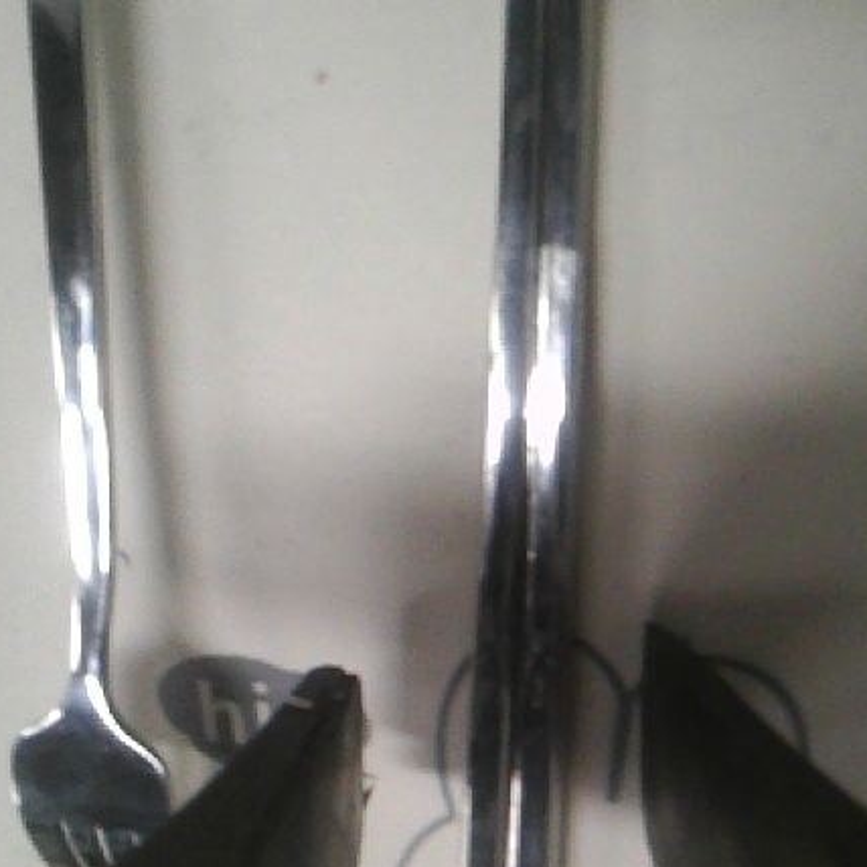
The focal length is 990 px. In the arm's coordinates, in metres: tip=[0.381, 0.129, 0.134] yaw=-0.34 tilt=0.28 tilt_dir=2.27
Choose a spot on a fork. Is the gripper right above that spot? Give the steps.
Fork: pixel (92, 795)
Where the gripper would land: (537, 685)
Gap right in the image ≈ -0.060 m
Gap up in the image ≈ -0.017 m
Image right, in the arm's axes = (cos(yaw), sin(yaw)) = (cos(-0.34), sin(-0.34)) = (0.943, -0.333)
Image up, in the arm's axes = (-sin(yaw), cos(yaw)) = (0.333, 0.943)
Move = gap right · image right + gap up · image up = -0.060 · (0.943, -0.333) + (-0.017) · (0.333, 0.943) = (-0.062, 0.004) m
New position = tip + move = (0.381, 0.129) + (-0.062, 0.004) = (0.319, 0.133) m
Length of the move = √((-0.062)² + 0.004²) = 0.062 m
Lined up (within 0.02 m)? 0.062 ≥ 0.02, so no
